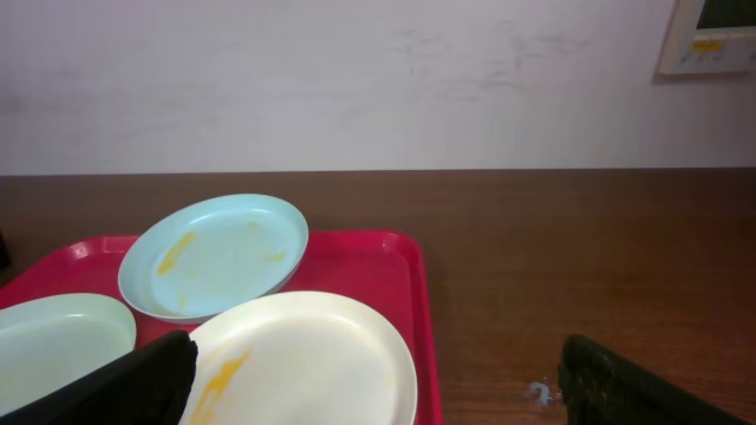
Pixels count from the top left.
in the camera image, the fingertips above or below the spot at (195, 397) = above
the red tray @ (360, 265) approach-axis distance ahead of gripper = 0.273 m
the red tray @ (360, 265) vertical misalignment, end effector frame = 0.149 m down
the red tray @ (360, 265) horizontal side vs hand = left
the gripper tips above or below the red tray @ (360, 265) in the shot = below
